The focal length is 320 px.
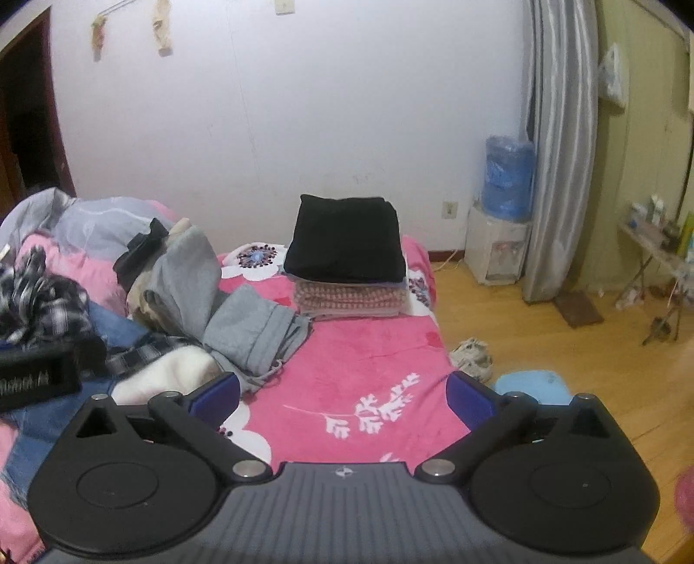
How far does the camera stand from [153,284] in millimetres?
576

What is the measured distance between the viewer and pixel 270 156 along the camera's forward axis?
55.94 inches

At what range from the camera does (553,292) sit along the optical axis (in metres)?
1.42

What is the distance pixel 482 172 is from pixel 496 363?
93.7cm

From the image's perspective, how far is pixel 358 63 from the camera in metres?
1.16

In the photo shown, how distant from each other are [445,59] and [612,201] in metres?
1.05

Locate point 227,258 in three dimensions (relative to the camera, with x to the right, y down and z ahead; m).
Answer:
(-0.370, -0.118, 0.971)

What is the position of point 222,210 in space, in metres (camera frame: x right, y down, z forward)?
(-0.649, -0.450, 1.582)

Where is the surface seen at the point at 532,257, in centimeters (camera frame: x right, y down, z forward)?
(90.9, -18.7, 136.5)

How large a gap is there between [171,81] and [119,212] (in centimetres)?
95.3

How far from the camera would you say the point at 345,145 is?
4.597ft

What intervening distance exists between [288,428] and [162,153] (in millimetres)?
1545

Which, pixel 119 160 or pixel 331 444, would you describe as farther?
pixel 119 160

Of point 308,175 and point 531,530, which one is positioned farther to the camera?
point 308,175

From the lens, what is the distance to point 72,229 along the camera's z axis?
0.60 m

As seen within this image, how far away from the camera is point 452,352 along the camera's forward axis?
116.6 centimetres

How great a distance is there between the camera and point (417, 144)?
54.55 inches

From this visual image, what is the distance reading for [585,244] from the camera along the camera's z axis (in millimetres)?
1293

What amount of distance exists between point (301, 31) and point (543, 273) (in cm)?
160.0

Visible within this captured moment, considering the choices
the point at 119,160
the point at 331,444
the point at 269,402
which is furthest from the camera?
the point at 119,160

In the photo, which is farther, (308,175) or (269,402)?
(308,175)

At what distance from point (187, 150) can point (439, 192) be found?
4.278 ft

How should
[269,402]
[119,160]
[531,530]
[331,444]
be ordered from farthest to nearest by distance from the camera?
[119,160]
[269,402]
[331,444]
[531,530]
